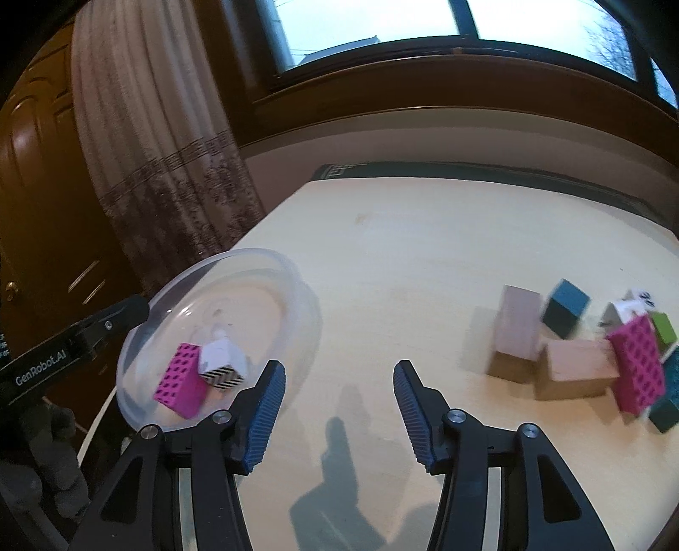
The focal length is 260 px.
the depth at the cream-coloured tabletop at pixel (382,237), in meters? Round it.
0.29

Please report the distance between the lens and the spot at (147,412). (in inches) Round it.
7

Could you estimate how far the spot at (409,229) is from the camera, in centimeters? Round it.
29

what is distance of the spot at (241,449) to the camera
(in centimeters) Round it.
6

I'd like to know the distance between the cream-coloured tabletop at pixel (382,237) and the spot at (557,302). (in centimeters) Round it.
20

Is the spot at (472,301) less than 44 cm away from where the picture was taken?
yes

